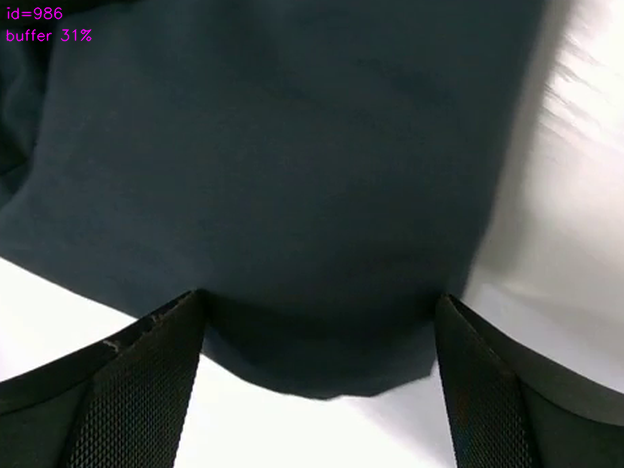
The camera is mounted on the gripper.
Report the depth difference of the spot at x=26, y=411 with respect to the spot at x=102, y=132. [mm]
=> -104
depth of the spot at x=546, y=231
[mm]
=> 146
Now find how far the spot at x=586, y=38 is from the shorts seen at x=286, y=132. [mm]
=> 81
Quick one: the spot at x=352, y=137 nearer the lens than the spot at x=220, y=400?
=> Yes
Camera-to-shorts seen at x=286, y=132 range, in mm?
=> 150
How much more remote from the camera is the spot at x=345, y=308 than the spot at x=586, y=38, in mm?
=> 27
